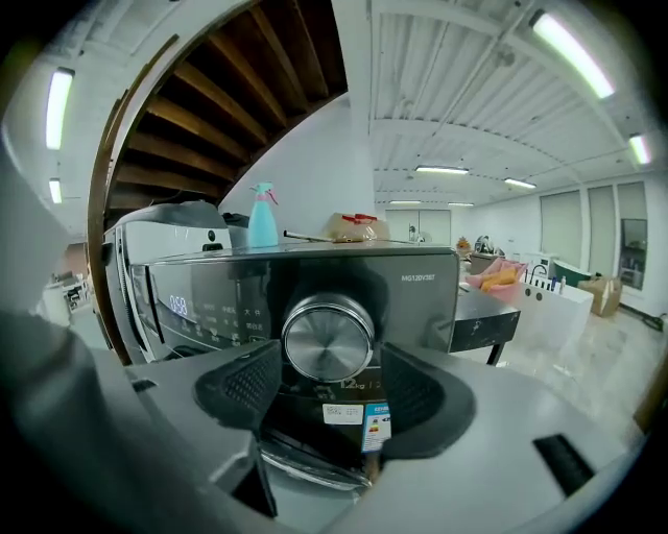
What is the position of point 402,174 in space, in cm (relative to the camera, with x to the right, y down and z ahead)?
(190.4, -247.6, 379.3)

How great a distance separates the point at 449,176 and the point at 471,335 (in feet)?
16.711

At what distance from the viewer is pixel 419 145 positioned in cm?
237.4

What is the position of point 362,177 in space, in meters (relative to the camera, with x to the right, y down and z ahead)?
(0.356, -1.056, 1.759)

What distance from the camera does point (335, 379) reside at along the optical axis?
0.097 meters

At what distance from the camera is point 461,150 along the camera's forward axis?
86.91 inches

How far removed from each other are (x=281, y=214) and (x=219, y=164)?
890mm

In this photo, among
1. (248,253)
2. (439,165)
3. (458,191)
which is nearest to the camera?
(248,253)

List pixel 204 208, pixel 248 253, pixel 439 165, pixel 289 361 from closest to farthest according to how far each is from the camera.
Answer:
pixel 289 361, pixel 248 253, pixel 204 208, pixel 439 165

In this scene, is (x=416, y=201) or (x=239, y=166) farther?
(x=416, y=201)

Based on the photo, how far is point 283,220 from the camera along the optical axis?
162.9 cm

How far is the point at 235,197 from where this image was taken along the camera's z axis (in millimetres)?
1600

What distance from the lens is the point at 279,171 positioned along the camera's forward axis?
1511 millimetres

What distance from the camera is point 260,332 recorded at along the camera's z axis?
0.119 metres

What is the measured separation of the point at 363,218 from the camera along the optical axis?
0.902 m

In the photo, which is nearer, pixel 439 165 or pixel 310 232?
pixel 310 232

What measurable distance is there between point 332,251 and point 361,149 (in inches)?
83.03

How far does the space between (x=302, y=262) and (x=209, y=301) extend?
0.342ft

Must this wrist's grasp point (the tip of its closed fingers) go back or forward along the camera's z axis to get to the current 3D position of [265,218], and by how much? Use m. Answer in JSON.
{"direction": "forward", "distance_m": 0.291}

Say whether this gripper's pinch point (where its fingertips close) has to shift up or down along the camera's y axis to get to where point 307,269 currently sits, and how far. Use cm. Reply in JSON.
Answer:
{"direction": "up", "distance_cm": 4.9}

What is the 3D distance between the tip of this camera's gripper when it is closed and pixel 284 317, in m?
0.034

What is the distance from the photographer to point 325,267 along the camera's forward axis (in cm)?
11.1

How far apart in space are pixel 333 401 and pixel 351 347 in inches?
3.04

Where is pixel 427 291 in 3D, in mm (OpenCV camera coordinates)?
(69, 21, 105)

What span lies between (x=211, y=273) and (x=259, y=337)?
7.3cm

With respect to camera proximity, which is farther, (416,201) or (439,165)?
(416,201)

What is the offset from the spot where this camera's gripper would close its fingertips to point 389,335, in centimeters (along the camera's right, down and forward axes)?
(5.0, 0.2, 0.3)
